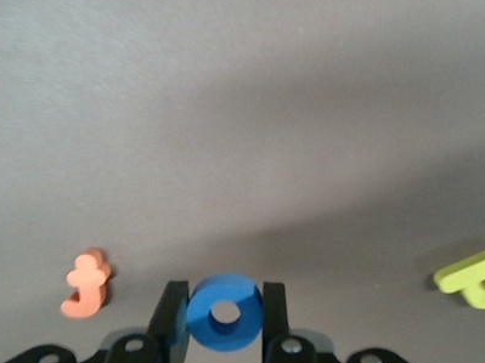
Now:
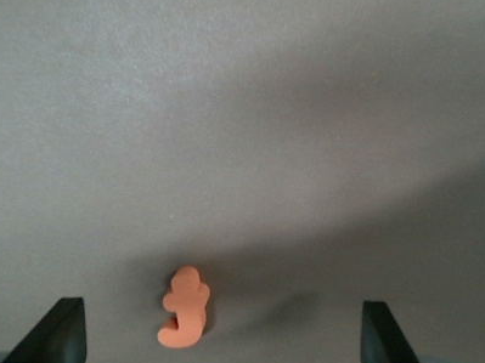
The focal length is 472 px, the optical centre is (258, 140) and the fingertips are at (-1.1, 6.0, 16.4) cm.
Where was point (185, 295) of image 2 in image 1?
[87, 273]
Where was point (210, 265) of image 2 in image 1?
[114, 248]
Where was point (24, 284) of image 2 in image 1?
out of view
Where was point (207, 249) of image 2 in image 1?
[111, 234]
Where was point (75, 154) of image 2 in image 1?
out of view
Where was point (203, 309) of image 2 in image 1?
[103, 286]
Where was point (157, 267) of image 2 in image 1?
[65, 248]
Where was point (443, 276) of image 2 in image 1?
[307, 266]
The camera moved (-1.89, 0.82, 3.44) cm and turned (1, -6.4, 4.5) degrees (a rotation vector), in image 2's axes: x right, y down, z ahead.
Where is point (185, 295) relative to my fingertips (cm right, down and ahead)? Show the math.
In image 1: (87, 273)
Lens distortion: small
Without the rotation = (87, 273) rotated by (-1, 6.4, -4.5) degrees = (155, 288)
Disparity in x = 155 − 185 = -30 px
Pixels from centre = 155 − 258 = -103 px
Depth = (focal length × move right − pixels from centre × move ahead) ÷ disparity = (472 × (-1.89) − (-103) × 3.44) ÷ (-30) = (-892.08 − (-354.32)) ÷ (-30) = -537.76 ÷ (-30) = 17.9 cm
Right of the camera = (x − centre x) × depth ÷ focal length = (185 − 258) × 17.9 ÷ 472 = -2.8 cm
Down from the camera = (y − centre y) × depth ÷ focal length = (295 − 140) × 17.9 ÷ 472 = 5.9 cm
From the fingertips = (right, down, depth) − fingertips = (-2.8, 5.9, 17.9) − (-1.1, 6.0, 16.4) = (-1.7, -0.1, 1.5) cm
Between the fingers? no
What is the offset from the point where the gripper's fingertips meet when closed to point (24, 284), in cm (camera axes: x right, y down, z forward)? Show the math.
In image 1: out of view, so can't triangulate
Depth ≈ 19.0 cm
Right of the camera = (x − centre x) × depth ÷ focal length = (24 − 258) × 19.0 ÷ 472 = -9.4 cm
Down from the camera = (y − centre y) × depth ÷ focal length = (284 − 140) × 19.0 ÷ 472 = 5.8 cm
From the fingertips = (right, down, depth) − fingertips = (-9.4, 5.8, 19.0) − (-1.1, 6.0, 16.4) = (-8.3, -0.2, 2.6) cm
Between the fingers? no
